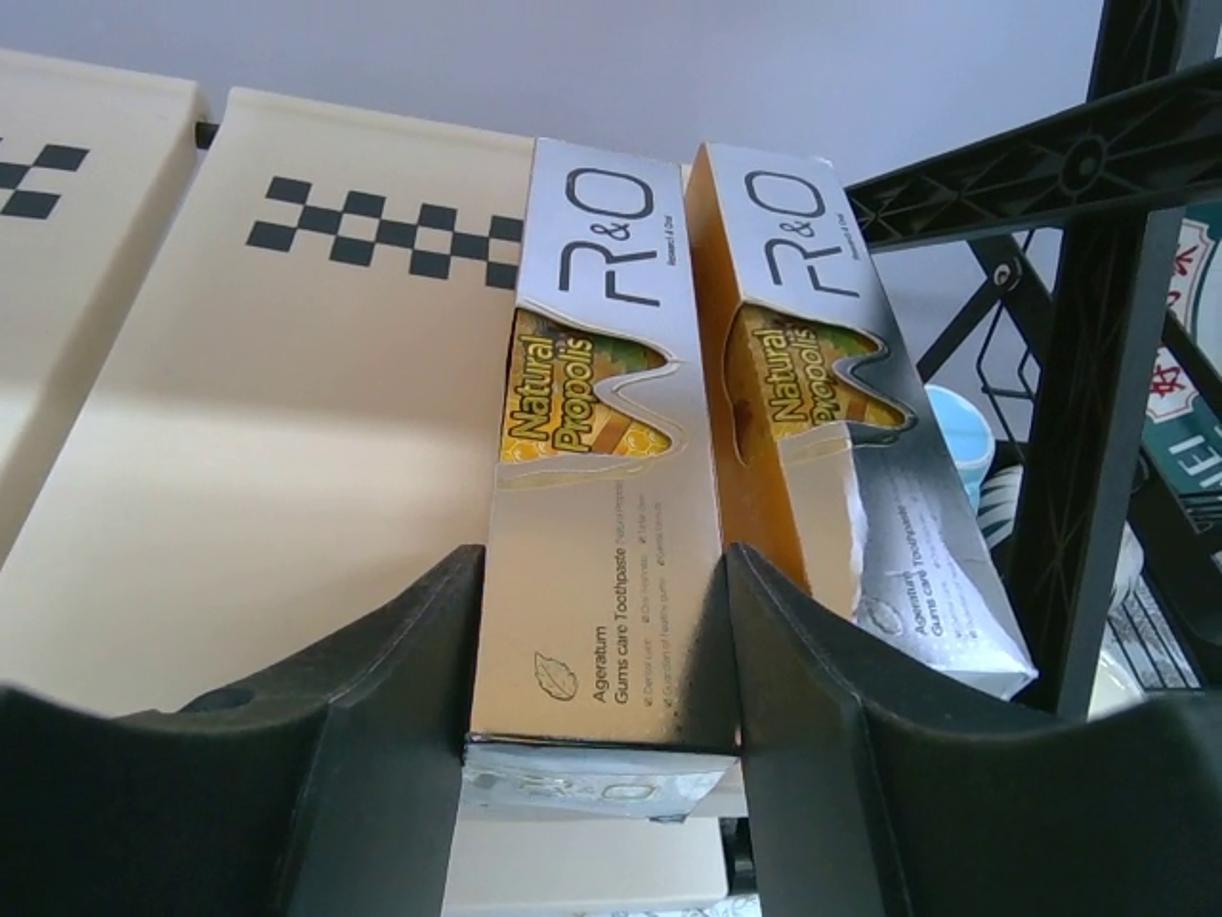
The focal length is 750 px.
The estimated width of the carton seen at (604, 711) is 4.5 centimetres.
